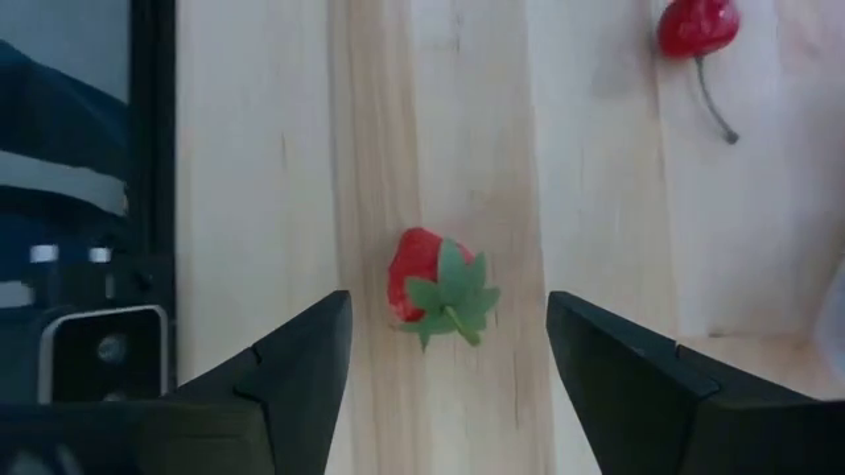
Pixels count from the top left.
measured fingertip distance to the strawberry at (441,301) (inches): 1
